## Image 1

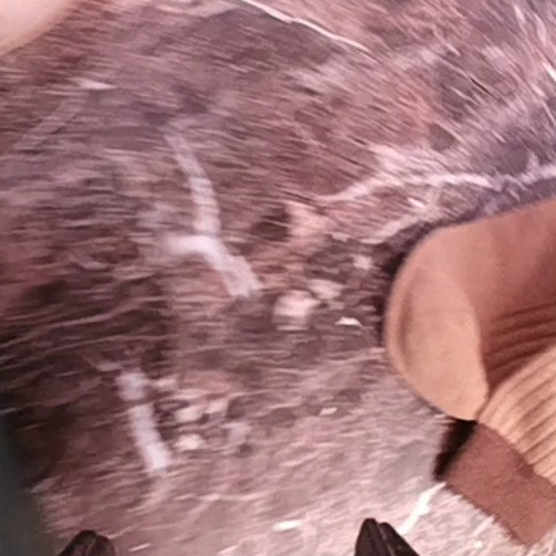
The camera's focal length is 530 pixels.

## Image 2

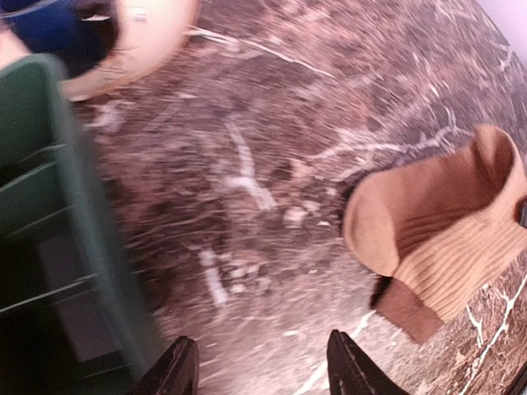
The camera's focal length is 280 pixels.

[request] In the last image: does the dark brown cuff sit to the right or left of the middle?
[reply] Right.
